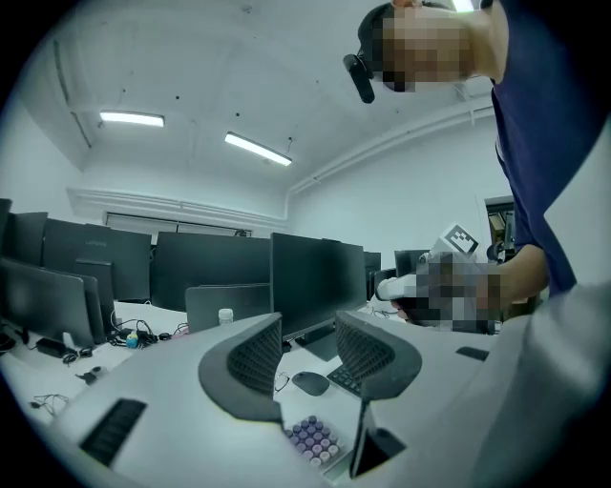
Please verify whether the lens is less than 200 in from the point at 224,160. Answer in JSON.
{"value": true}
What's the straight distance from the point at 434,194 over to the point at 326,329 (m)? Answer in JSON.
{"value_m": 2.165}
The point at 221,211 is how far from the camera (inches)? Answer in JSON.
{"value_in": 106.7}
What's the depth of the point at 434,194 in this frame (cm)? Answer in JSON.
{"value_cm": 152.2}
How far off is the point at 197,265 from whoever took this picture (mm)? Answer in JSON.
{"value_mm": 577}
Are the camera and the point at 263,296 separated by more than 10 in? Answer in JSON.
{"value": true}
